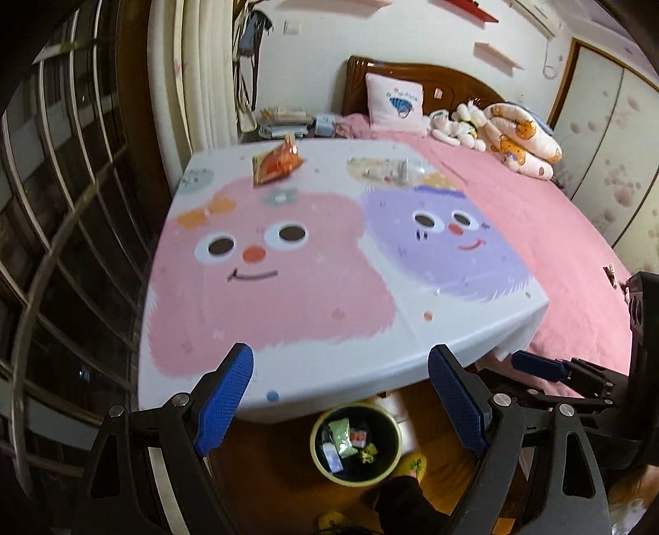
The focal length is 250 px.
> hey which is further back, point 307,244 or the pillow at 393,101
the pillow at 393,101
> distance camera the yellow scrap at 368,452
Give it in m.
0.607 m
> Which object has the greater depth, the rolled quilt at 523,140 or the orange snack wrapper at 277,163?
the rolled quilt
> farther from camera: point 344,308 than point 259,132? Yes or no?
no
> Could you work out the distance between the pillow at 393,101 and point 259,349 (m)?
1.776 m
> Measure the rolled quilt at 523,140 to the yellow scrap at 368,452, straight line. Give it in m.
2.209 m
